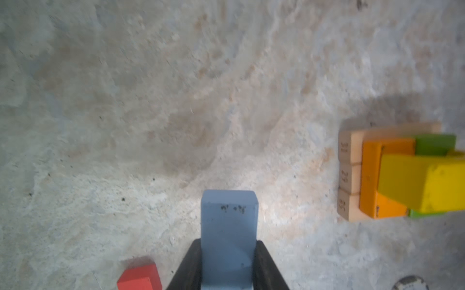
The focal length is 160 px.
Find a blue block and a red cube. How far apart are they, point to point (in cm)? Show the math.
Blue block: at (230, 207), depth ≈ 8.0 cm
Red cube: at (141, 278), depth ≈ 14.7 cm
Offset in the image plane ≈ 11.2 cm
Depth offset = 14.7 − 8.0 = 6.7 cm
Distance = √(offset in the image plane² + depth offset²) = √(11.2² + 6.7²) = 13.1 cm
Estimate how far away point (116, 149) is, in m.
0.142
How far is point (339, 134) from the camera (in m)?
0.145
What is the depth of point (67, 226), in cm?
15.2
